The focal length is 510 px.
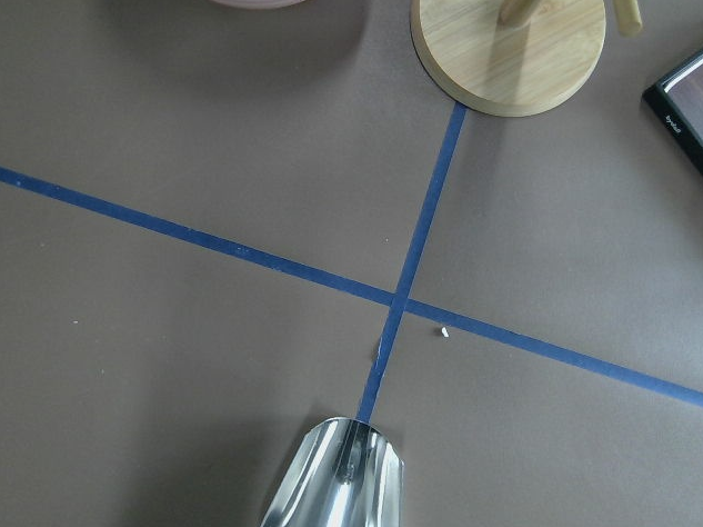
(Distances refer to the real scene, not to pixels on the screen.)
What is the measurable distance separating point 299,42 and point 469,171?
0.526 ft

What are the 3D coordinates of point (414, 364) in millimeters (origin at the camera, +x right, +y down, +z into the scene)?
(46, 73, 371)

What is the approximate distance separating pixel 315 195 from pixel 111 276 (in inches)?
6.14

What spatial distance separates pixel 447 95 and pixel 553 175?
10.1cm

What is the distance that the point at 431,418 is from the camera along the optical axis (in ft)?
1.21

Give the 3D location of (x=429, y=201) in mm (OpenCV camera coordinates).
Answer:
(58, -46, 381)

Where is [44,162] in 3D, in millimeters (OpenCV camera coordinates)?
(-220, -72, 368)

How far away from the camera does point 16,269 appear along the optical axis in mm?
362

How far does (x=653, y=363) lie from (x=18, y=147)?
48.9 cm

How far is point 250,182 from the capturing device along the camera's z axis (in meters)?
0.38

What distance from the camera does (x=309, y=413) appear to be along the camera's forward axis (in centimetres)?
36.4

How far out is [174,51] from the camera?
0.38m

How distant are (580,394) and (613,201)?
146 millimetres

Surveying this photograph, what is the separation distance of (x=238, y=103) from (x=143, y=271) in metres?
0.14

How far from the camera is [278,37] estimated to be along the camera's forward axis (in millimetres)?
385

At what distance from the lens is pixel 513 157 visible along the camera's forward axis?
387mm

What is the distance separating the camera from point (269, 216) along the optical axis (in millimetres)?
374

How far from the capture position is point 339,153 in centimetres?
38.0
